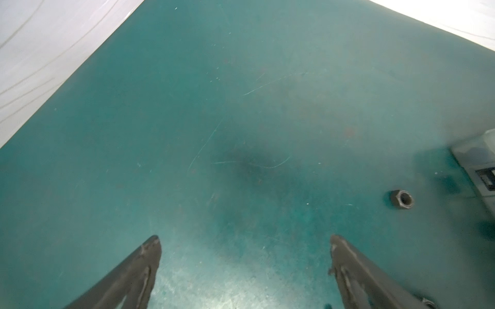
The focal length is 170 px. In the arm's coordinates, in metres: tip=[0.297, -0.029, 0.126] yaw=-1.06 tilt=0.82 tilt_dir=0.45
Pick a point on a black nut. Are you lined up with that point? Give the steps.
Black nut: pixel (401, 198)
Where the gripper would land if lowered straight down: (237, 233)
Gap right in the image ≈ 0.214 m
Gap up in the image ≈ 0.037 m
Image right, in the arm's axes = (cos(yaw), sin(yaw)) = (cos(-1.06), sin(-1.06)) = (0.489, -0.872)
Image up, in the arm's axes = (-sin(yaw), cos(yaw)) = (0.872, 0.489)
Move = gap right × image right + gap up × image up = 0.214 × (0.489, -0.872) + 0.037 × (0.872, 0.489) = (0.137, -0.169) m
New position = tip + move = (0.297, -0.029) + (0.137, -0.169) = (0.434, -0.198) m
Distance to move = √(0.137² + (-0.169)²) = 0.218 m
Lined up (within 0.02 m)? 0.218 ≥ 0.02, so no
